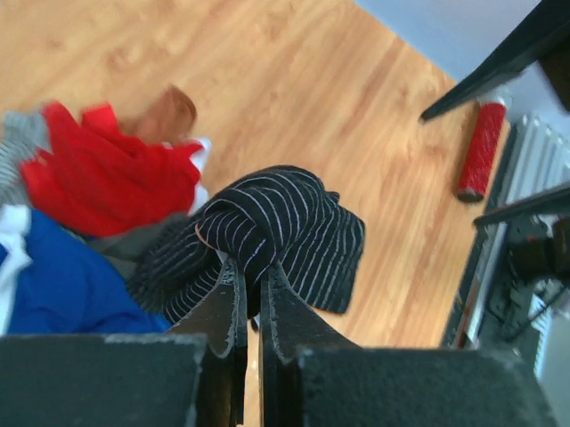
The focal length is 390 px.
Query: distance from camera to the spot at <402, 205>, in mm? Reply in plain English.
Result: Along the camera's viewing axis, the spot at <402, 205> is 568 mm out.
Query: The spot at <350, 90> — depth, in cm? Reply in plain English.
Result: The depth of the spot at <350, 90> is 59.7 cm.
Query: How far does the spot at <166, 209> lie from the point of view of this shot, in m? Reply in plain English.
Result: The estimated depth of the spot at <166, 209> from the camera is 0.388 m.
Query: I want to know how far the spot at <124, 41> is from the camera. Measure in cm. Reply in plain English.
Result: The depth of the spot at <124, 41> is 47.9 cm.
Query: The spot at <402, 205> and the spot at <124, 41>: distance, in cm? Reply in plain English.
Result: Between the spot at <402, 205> and the spot at <124, 41>, the distance is 43.7 cm.
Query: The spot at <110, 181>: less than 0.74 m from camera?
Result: yep
